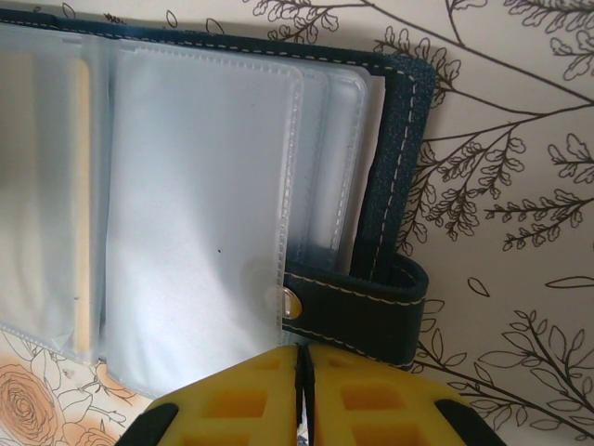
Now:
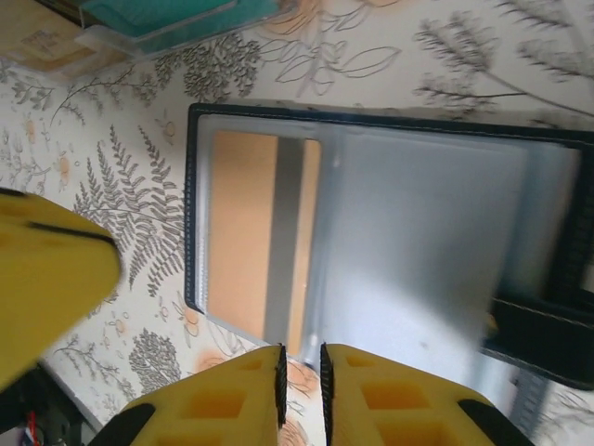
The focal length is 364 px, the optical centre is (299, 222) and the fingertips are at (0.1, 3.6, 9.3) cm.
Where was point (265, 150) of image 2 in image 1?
[20, 74]
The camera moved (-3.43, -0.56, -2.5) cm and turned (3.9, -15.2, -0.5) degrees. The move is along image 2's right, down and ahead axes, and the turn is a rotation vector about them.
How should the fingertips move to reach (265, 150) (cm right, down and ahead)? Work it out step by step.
Match in image 1: (20, 74)
Lens distortion: small
With the camera's turn undone = (20, 74) rotated by (-3.9, 15.2, 0.5) degrees = (155, 119)
Shift in x = 155 − 265 = -110 px
Pixels from centre = 155 − 299 = -144 px
Depth = (focal length × move right − pixels from centre × move ahead) ÷ shift = (364 × (-3.43) − (-144) × (-2.5)) ÷ (-110) = (-1248.52 − 360) ÷ (-110) = -1608.52 ÷ (-110) = 14.6 cm
Right of the camera = (x − centre x) × depth ÷ focal length = (265 − 299) × 14.6 ÷ 364 = -1.4 cm
Down from the camera = (y − centre y) × depth ÷ focal length = (150 − 222) × 14.6 ÷ 364 = -2.9 cm
From the fingertips = (right, down, depth) − fingertips = (-1.4, -2.9, 14.6) − (0.1, 3.6, 9.3) = (-1.5, -6.5, 5.3) cm
Would the fingertips close on that exact spot? no
